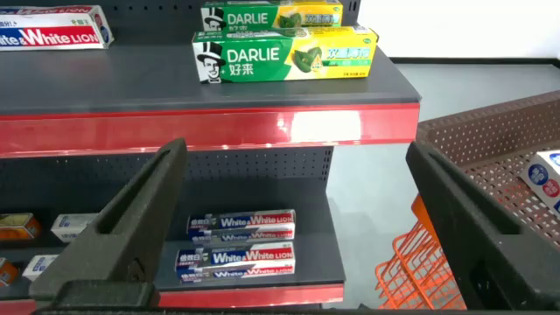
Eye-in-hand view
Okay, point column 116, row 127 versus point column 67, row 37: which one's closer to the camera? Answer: point column 116, row 127
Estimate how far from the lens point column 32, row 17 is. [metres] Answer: approximately 0.359 m
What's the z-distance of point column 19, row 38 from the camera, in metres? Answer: approximately 0.372 m
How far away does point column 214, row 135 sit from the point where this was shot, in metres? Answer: approximately 0.310 m
